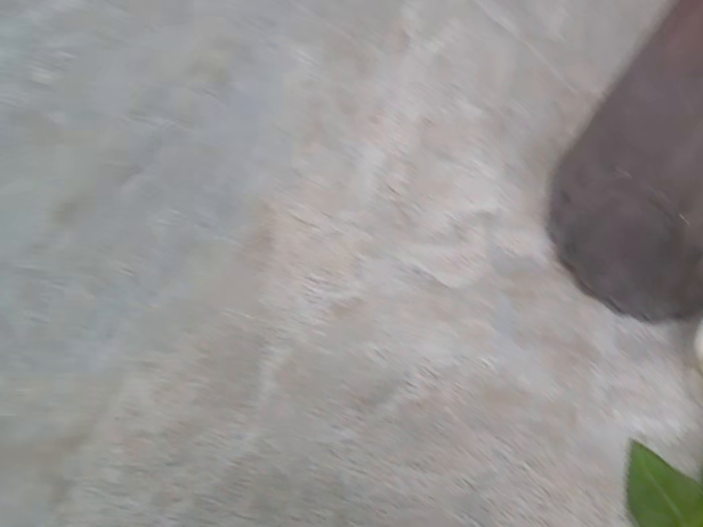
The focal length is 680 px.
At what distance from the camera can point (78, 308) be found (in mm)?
281

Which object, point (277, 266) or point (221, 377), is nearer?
point (221, 377)

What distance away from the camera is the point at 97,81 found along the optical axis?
13.80 inches

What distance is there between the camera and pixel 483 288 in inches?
11.96

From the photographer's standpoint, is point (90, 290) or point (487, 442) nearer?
point (487, 442)

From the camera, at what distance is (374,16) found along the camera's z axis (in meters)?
0.404

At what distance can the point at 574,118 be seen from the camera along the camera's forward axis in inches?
14.81

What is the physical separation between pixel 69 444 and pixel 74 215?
95 millimetres

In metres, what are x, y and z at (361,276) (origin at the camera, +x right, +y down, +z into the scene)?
(0.006, 0.006, 0.302)

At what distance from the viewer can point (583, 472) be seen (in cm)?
25.6

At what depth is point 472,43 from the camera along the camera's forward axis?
0.402 m

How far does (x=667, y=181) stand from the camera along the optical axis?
26.2 cm

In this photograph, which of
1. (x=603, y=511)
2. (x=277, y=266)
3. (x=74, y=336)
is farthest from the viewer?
(x=277, y=266)

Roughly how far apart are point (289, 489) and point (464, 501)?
2.51 inches

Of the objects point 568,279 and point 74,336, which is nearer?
point 74,336

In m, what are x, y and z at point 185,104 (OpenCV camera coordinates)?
(-0.073, -0.067, 0.348)

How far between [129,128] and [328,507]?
0.187 meters

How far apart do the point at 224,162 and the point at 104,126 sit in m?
0.052

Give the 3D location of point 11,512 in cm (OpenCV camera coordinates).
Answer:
(-10.4, 7.5, 23.7)

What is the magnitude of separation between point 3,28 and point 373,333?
0.221 metres

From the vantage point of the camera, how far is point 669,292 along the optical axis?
0.934ft

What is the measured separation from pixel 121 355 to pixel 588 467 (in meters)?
0.183

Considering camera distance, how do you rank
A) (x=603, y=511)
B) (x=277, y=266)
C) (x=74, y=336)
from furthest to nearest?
1. (x=277, y=266)
2. (x=74, y=336)
3. (x=603, y=511)
